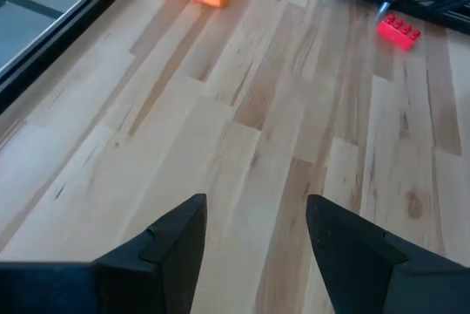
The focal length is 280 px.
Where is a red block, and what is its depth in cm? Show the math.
Location: (397, 31)
Edge pixels: (382, 21), (415, 42)
Apparent size = sqrt((415 - 382)^2 + (42 - 21)^2) = 39 px
True size ≈ 6.3 cm
Depth = focal length * true size / apparent size = 280 * 6.3 / 39 = 45.2 cm
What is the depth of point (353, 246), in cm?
7.3
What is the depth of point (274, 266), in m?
0.269
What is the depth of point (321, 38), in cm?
45.1
